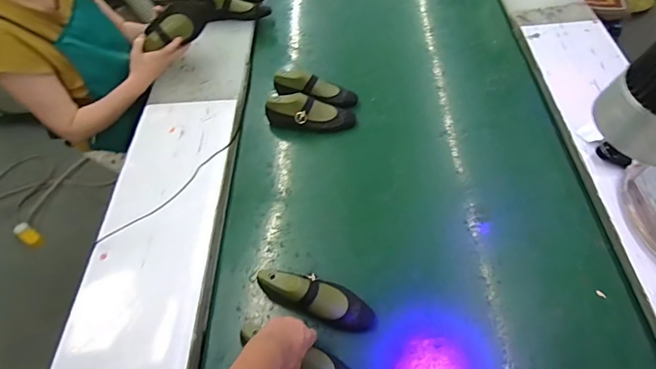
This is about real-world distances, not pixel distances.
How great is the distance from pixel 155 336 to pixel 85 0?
0.955m

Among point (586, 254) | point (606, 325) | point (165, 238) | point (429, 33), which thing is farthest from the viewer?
point (429, 33)

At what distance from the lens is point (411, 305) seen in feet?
2.559

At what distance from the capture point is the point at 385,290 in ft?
2.658

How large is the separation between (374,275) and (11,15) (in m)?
1.021

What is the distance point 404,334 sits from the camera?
0.739m

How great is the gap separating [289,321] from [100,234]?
20.07 inches

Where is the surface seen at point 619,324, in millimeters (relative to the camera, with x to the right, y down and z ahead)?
(552, 264, 670)

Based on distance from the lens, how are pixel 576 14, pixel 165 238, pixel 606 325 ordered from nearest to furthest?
pixel 606 325 → pixel 165 238 → pixel 576 14

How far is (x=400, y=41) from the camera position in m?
1.361

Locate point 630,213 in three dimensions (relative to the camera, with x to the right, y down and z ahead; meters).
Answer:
(0.628, 0.060, 0.735)

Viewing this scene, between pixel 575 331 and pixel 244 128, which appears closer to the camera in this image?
pixel 575 331

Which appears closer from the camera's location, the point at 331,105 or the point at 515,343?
the point at 515,343

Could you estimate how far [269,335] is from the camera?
0.603 m

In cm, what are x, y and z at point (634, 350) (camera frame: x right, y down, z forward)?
(55.6, 30.1, 64.0)

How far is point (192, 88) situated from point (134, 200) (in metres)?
0.369

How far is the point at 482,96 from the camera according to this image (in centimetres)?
109.4

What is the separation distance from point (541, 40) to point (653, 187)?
0.591 m

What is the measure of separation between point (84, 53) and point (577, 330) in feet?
4.483

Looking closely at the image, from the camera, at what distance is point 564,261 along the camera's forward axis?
757 millimetres

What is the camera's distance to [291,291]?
2.379 ft

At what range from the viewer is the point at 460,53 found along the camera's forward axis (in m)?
1.203
